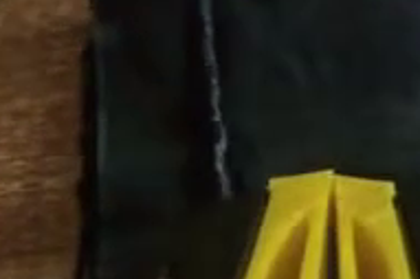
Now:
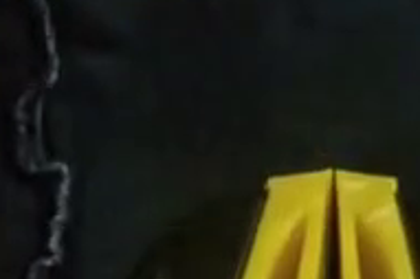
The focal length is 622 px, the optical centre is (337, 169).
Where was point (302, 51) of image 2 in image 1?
out of view
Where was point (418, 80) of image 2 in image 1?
out of view
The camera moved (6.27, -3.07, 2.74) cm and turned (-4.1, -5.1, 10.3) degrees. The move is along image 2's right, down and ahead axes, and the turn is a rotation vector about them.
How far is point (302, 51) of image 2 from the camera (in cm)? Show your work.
In image 1: out of view, so can't triangulate
Estimated depth: about 19.9 cm
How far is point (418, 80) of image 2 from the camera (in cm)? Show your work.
In image 1: out of view, so can't triangulate
Estimated depth: about 19.6 cm
